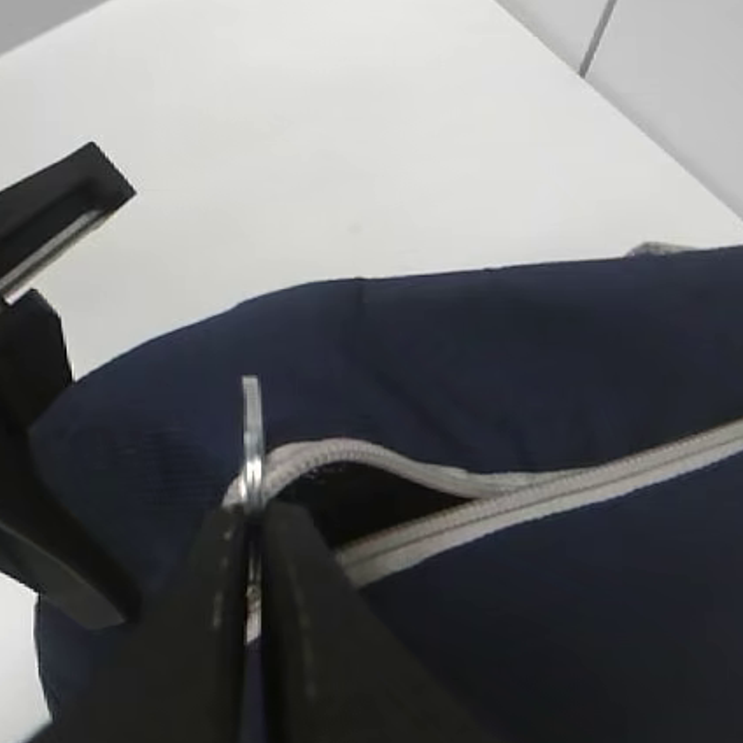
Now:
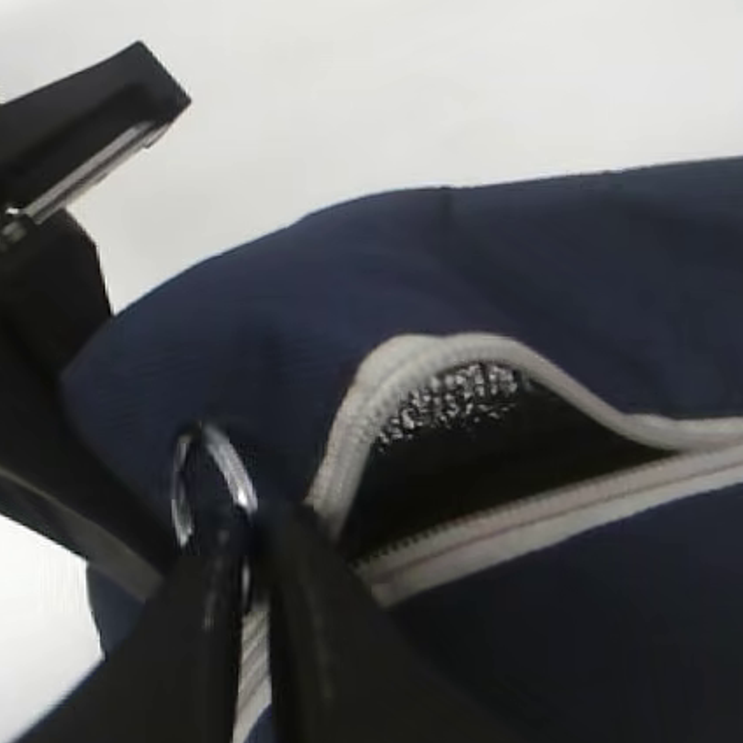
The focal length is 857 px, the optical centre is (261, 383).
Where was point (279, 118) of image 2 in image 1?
[203, 192]
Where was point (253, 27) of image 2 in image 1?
[179, 108]
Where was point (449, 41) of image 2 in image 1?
[356, 129]
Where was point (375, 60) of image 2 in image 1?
[290, 144]
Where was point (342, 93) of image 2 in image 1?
[260, 172]
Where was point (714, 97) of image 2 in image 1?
[582, 188]
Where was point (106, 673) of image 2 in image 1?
on the gripper
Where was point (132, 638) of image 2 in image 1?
on the gripper
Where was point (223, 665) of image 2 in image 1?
on the gripper
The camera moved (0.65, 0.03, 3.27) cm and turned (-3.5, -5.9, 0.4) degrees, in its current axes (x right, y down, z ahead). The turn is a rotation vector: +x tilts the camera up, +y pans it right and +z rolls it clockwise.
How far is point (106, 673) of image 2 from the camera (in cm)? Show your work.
Same point in image 1: it moves with the camera, so can't triangulate
Estimated depth ≈ 7.8 cm
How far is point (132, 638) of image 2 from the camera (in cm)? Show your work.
Same point in image 1: it moves with the camera, so can't triangulate
Estimated depth ≈ 8.4 cm
